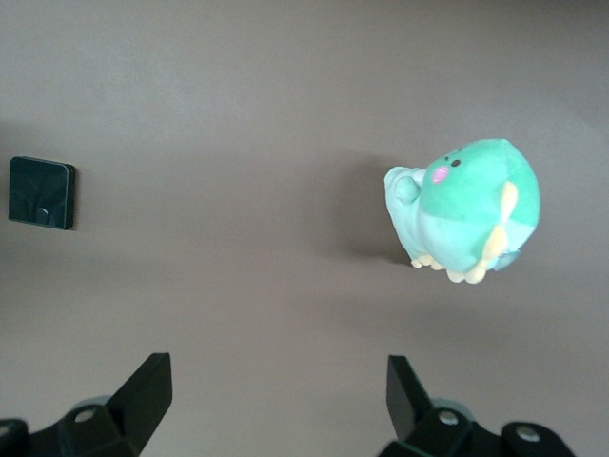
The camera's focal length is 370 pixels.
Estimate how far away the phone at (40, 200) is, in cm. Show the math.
Real size ~ 8.3 cm
Opposite edges: (39, 225), (44, 160)
Size in pixels = sqrt((44 - 39)**2 + (225 - 160)**2) = 65 px
Depth = focal length * real size / size in pixels = 370 * 8.3 / 65 = 47.2 cm
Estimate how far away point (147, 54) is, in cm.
44.8
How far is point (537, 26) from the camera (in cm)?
45.0
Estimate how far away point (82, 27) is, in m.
0.441
